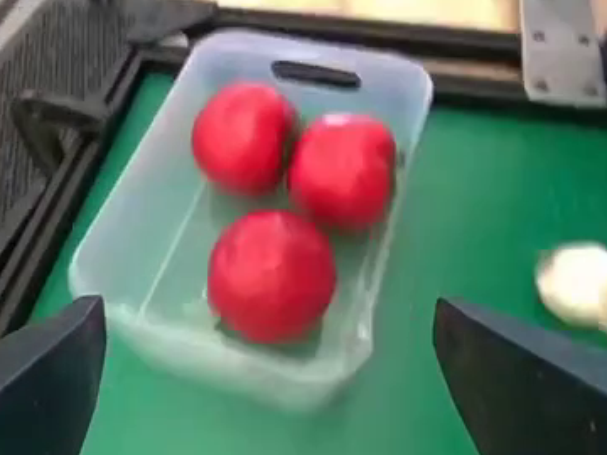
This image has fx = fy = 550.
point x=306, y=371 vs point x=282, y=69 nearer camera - point x=306, y=371
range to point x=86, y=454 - 267mm
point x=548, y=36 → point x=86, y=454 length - 415mm
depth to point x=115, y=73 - 406mm
